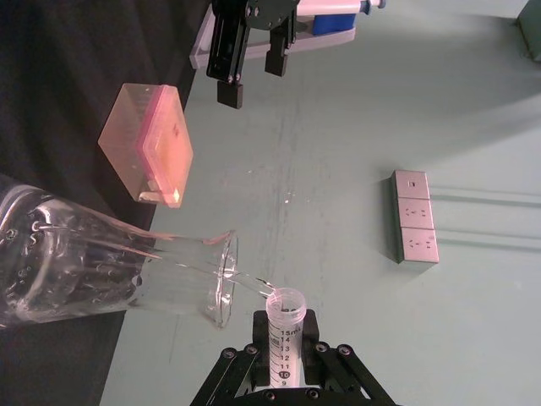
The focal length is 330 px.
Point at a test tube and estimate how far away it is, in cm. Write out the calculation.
Pixel: (286, 304)
Edges: (269, 338), (301, 337)
Span in pixels = sqrt((301 - 269)^2 + (338 - 337)^2) = 32 px
True span ≈ 1.4 cm
Depth = focal length * true span / span in pixels = 330 * 1.4 / 32 = 14.4 cm
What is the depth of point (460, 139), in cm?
98.4
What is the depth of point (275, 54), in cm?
29.1
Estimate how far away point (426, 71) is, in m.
1.10
